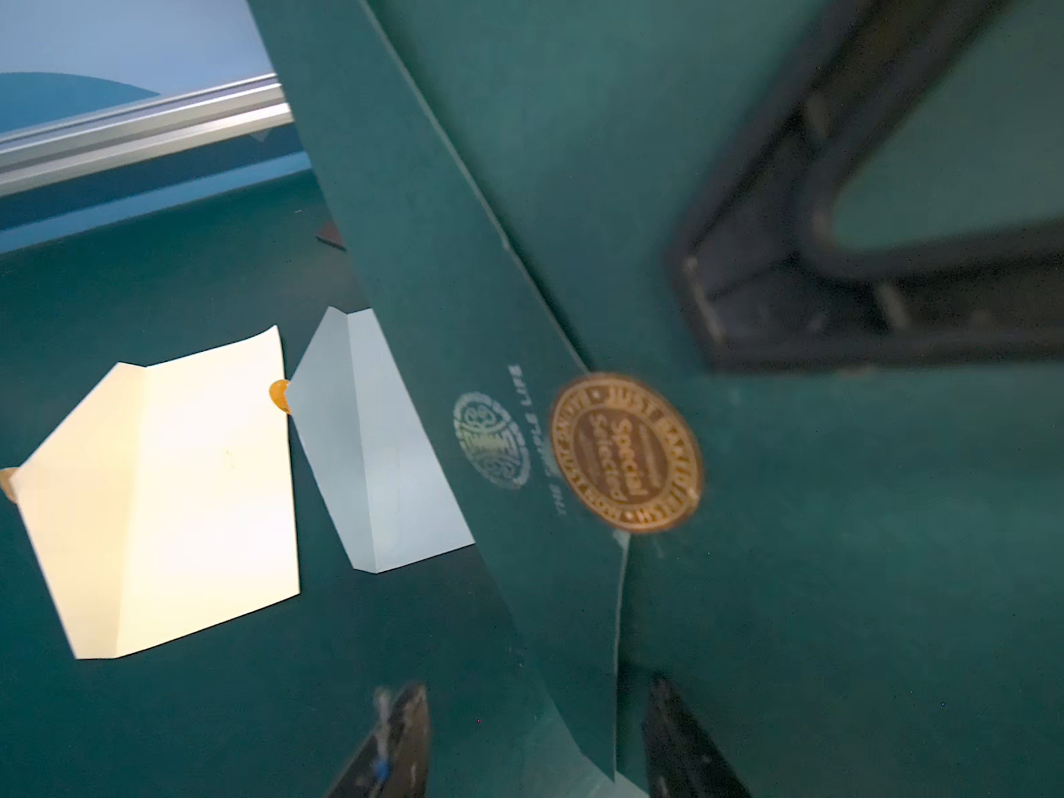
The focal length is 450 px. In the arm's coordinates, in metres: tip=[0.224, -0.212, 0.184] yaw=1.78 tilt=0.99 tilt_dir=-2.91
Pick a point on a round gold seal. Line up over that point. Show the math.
Round gold seal: pixel (626, 453)
Spot straight below the gripper: (544, 700)
Offset right in the image ≈ 0.015 m
Offset up in the image ≈ 0.027 m
Image right, in the arm's axes = (cos(yaw), sin(yaw)) = (cos(1.78), sin(1.78)) = (-0.208, 0.978)
Image up, in the arm's axes = (-sin(yaw), cos(yaw)) = (-0.978, -0.208)
Move = offset right × image right + offset up × image up = 0.015 × (-0.208, 0.978) + 0.027 × (-0.978, -0.208) = (-0.030, 0.009) m
Goal = tip + move = (0.224, -0.212) + (-0.030, 0.009) = (0.194, -0.203) m
Length of the move = √((-0.030)² + 0.009²) = 0.031 m
Already lined up (within 0.02 m)? 0.031 ≥ 0.02, so no
